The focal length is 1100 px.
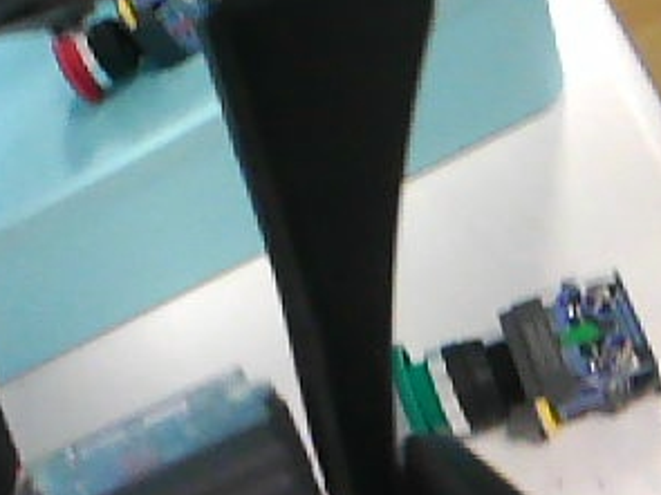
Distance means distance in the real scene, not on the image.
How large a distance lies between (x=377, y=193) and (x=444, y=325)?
28.0cm

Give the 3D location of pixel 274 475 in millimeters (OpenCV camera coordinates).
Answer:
(-6, 23, 114)

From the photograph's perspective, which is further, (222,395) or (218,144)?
(218,144)

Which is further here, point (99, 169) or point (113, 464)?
point (99, 169)

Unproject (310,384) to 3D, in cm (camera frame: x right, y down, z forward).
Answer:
(-0.2, 1.5, 12.6)

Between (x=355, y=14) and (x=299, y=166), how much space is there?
0.67 inches

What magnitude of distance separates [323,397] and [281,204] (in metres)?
0.023

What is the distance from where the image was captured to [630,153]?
39.7cm

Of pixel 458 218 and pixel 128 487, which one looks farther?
pixel 458 218

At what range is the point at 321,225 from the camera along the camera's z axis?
120 mm

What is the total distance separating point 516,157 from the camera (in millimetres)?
413

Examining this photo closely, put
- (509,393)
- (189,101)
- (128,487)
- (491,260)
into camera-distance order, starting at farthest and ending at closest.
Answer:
1. (189,101)
2. (491,260)
3. (509,393)
4. (128,487)

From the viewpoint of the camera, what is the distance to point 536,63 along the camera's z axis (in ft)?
1.262

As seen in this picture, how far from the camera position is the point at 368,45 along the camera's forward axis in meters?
0.114

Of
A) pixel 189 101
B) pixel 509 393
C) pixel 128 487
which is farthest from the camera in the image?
pixel 189 101

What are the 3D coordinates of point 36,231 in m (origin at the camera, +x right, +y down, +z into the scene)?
(-0.101, -0.005, 0.371)

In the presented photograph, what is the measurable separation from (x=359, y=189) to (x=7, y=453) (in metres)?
0.051

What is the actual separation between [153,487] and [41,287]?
30.2 cm

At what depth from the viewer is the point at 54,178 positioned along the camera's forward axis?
0.496 m

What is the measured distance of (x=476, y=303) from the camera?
396 millimetres

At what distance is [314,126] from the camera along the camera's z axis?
0.382ft

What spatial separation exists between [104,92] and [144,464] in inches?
15.34

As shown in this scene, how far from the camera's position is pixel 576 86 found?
414 millimetres
